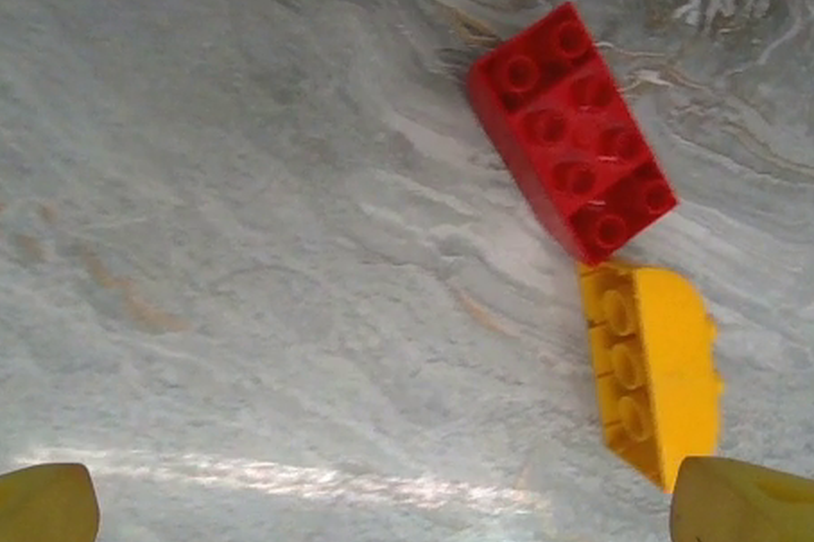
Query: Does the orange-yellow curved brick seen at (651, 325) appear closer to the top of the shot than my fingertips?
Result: yes
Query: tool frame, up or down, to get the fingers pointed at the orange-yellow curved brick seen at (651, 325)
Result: down
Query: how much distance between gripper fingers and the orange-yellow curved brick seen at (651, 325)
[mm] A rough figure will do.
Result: 114 millimetres
